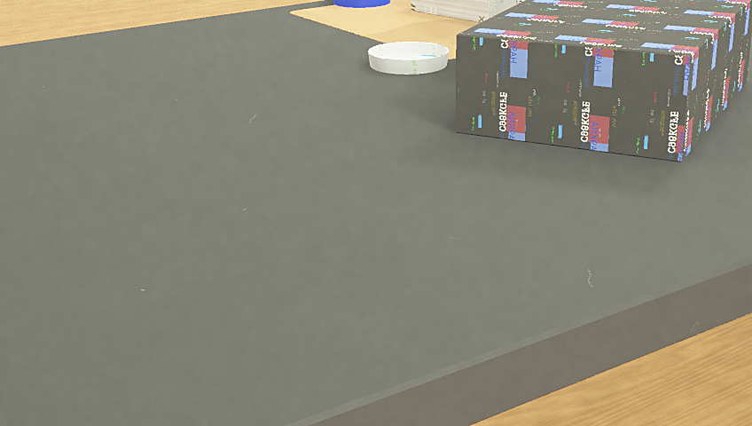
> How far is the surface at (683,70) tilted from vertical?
0°
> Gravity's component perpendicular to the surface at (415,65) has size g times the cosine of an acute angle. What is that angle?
85°
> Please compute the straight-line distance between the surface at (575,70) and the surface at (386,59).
217mm
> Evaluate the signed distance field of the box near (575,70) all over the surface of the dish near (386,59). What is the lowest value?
72mm
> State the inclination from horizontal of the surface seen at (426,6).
90°
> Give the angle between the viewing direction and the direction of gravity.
69°
